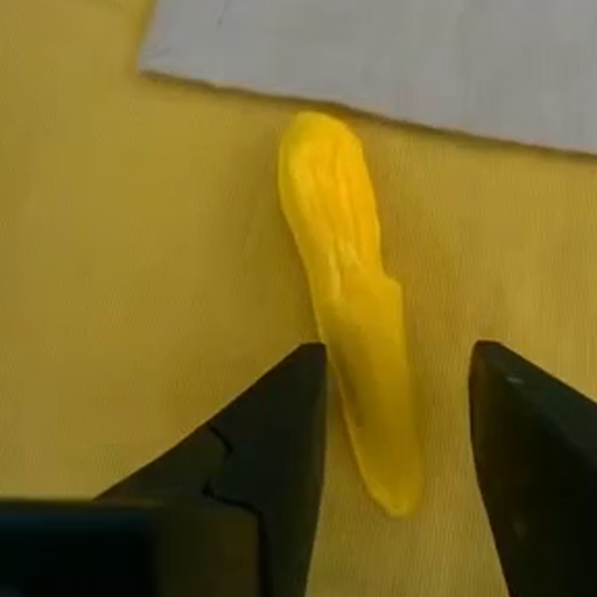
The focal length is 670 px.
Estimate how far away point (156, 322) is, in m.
0.113
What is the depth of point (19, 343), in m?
0.110
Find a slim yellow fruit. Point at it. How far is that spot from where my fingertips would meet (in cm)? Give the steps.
Where the fingertips would meet: pixel (391, 377), depth: about 11.0 cm
Slim yellow fruit: pixel (326, 189), depth: about 11.1 cm
Ahead = object depth - fingertip depth = 11.1 - 11.0 = 0.1 cm
Right of the fingertips: about -1.1 cm
Down from the fingertips: about -3.1 cm
Distance = sqrt(ahead^2 + right^2 + down^2) = sqrt(0.1^2 + (-1.1)^2 + (-3.1)^2) = 3.3 cm
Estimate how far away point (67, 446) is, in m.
0.106
